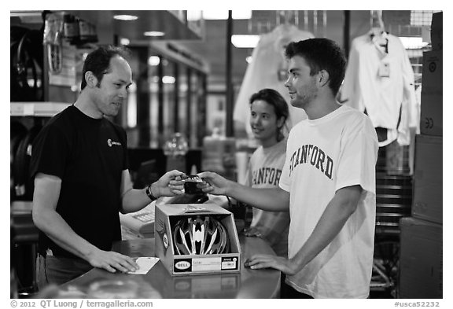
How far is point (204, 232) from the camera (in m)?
1.983
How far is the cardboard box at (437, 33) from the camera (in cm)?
261.9
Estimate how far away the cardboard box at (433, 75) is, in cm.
270.9
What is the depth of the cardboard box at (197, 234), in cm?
196.8
